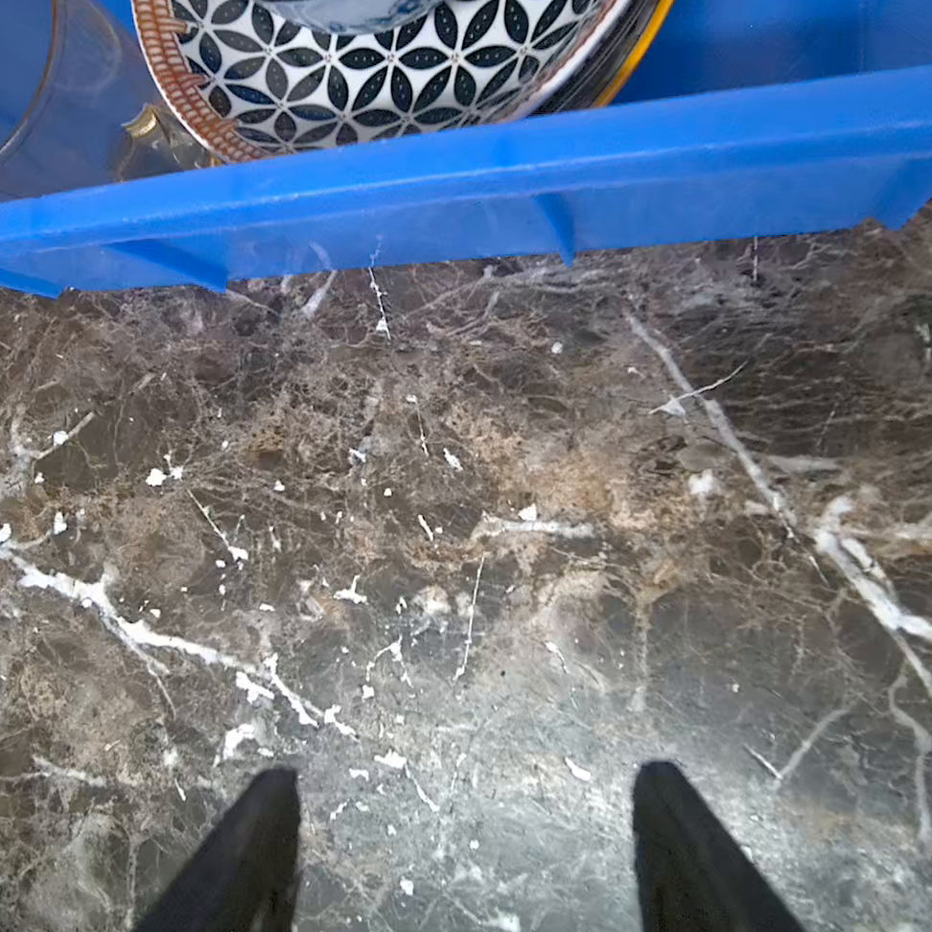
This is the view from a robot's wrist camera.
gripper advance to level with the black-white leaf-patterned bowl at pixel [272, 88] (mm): 209
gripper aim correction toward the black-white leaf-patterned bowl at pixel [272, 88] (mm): left 70, up 87
